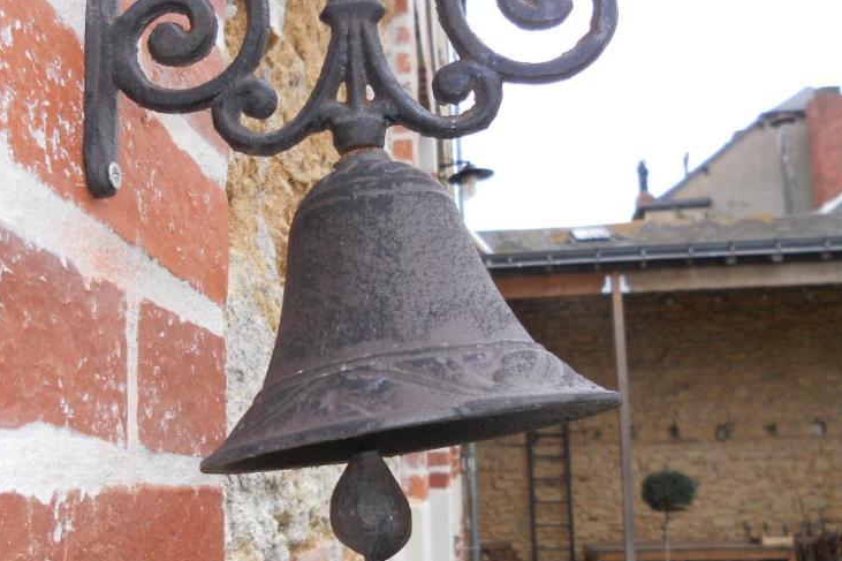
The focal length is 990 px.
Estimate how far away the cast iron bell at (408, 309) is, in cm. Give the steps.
Edge pixels: (253, 401), (619, 398)
Real size ≈ 29.3 cm
Apparent size = √((619 − 253)² + (401 − 398)²) = 366 px
Depth = focal length × real size / apparent size = 990 × 29.3 / 366 = 79.3 cm
